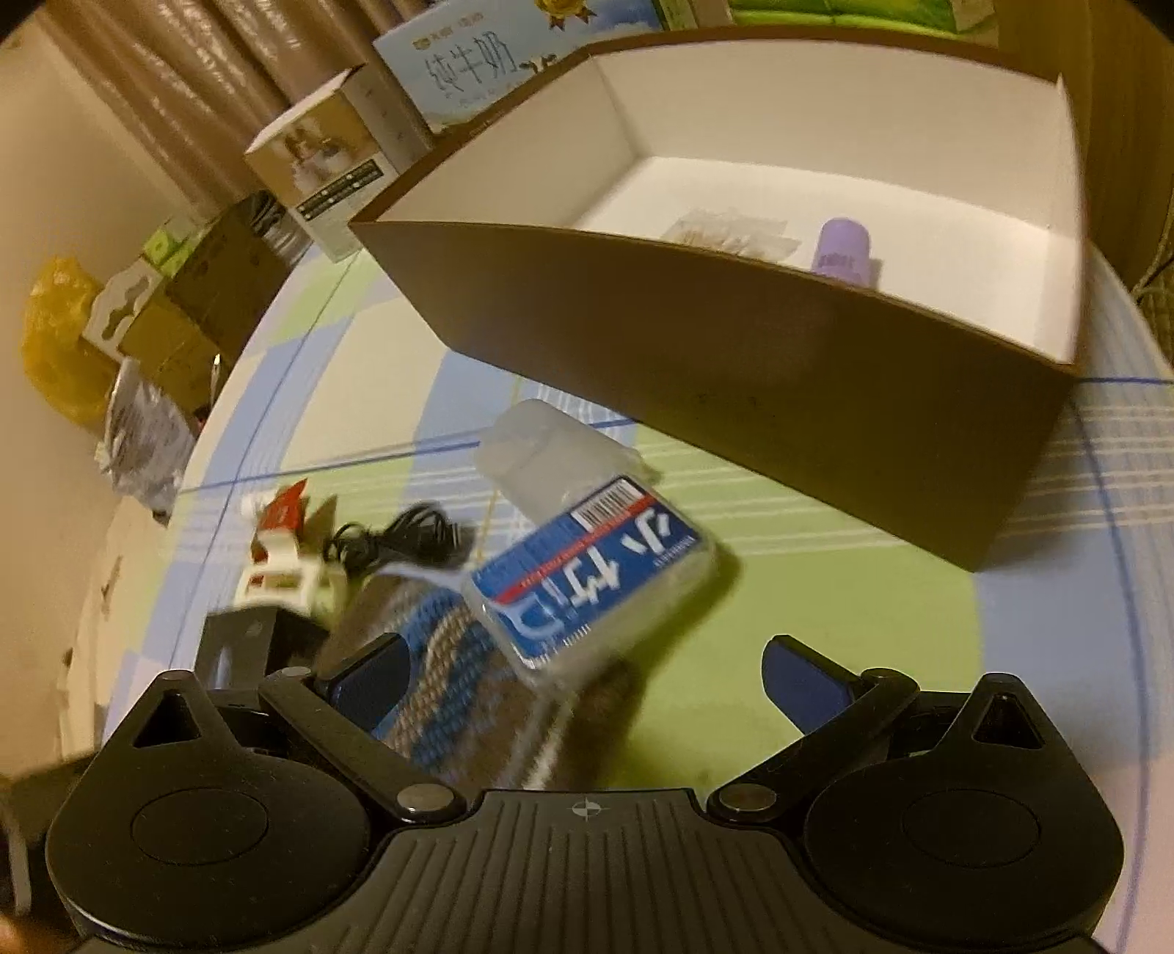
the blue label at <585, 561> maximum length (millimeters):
76
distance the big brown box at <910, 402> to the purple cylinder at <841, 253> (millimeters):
153
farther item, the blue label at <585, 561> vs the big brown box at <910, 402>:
blue label
